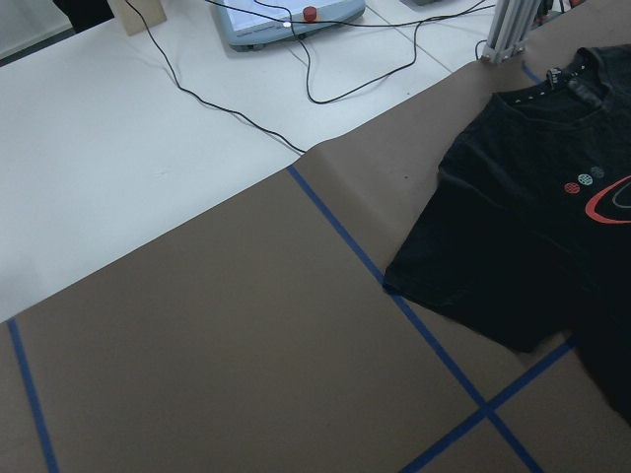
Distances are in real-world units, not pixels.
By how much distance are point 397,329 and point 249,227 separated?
0.233 metres

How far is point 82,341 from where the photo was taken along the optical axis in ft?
1.788

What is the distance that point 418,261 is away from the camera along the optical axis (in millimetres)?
560

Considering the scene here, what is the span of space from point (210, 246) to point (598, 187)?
51.2cm

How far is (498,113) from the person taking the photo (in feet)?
2.165

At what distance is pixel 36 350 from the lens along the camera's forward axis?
1.783 ft

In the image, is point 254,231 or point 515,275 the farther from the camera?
point 254,231

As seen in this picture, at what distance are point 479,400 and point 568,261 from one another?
7.86 inches

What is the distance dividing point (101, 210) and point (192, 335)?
353mm

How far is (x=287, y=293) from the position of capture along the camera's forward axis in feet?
1.829

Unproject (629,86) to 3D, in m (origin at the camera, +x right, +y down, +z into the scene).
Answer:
(0.467, -0.228, 0.679)

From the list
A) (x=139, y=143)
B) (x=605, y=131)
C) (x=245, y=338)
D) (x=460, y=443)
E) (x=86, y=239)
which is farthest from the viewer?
(x=139, y=143)

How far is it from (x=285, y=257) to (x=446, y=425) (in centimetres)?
26.5

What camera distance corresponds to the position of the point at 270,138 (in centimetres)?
82.6

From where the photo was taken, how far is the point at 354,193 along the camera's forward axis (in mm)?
622

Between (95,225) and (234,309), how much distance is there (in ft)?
1.148

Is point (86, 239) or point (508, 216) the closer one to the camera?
point (508, 216)

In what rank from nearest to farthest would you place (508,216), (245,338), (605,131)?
(245,338) < (508,216) < (605,131)

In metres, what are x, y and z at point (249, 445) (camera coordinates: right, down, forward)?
(-0.068, 0.214, 0.474)

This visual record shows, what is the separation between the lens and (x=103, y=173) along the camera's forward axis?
808 millimetres

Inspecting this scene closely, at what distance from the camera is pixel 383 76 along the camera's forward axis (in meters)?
0.886

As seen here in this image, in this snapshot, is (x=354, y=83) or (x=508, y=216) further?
(x=354, y=83)

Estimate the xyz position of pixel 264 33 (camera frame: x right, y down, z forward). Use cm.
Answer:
(-10.4, -41.5, 92.6)
